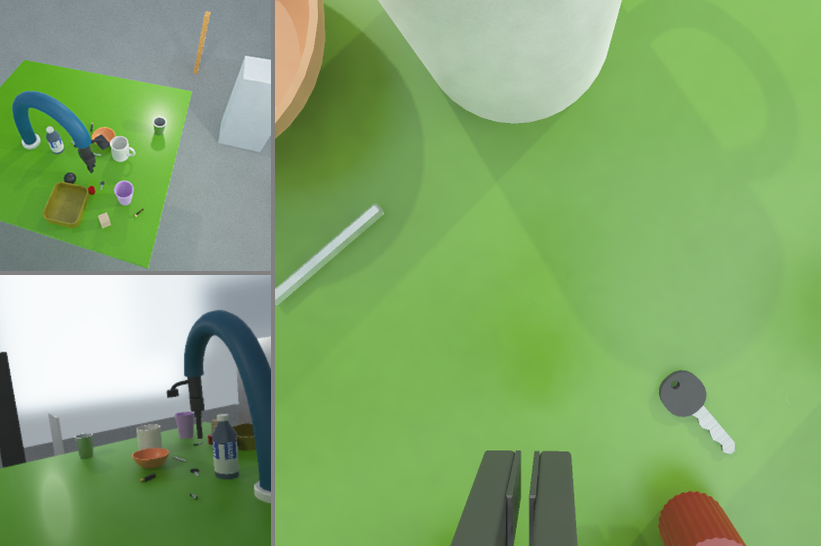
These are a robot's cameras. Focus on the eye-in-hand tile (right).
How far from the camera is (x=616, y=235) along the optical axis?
19.3 centimetres

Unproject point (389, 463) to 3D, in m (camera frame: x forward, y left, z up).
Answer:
(0.200, 0.073, -0.088)

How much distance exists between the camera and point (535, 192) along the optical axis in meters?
0.192

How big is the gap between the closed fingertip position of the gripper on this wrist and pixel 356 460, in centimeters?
9.5

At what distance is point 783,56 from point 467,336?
0.184 metres

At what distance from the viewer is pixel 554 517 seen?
113 mm

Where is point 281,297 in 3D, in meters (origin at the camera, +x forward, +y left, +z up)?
(0.192, 0.117, -0.010)

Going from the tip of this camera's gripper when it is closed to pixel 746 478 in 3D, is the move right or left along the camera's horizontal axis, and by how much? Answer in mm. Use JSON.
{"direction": "right", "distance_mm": 97}

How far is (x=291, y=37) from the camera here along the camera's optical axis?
186 millimetres

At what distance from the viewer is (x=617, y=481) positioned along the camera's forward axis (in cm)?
19.9

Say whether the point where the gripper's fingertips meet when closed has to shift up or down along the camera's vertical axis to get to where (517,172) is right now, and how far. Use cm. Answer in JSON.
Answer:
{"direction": "up", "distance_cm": 11.5}

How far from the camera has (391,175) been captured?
0.633 feet

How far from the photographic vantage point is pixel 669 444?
0.650ft

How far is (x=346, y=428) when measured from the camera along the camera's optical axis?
0.655 ft

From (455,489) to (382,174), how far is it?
0.482ft

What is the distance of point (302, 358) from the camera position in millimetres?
198

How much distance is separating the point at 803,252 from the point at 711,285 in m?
0.043

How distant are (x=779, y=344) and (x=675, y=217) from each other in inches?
2.91

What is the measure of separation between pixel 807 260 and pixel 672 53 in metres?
0.108

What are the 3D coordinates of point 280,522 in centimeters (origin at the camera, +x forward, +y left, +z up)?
(20.3, 12.4, -11.6)

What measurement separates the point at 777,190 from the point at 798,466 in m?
0.125

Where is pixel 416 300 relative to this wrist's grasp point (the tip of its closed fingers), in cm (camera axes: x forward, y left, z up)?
(4.3, 5.2, 5.8)
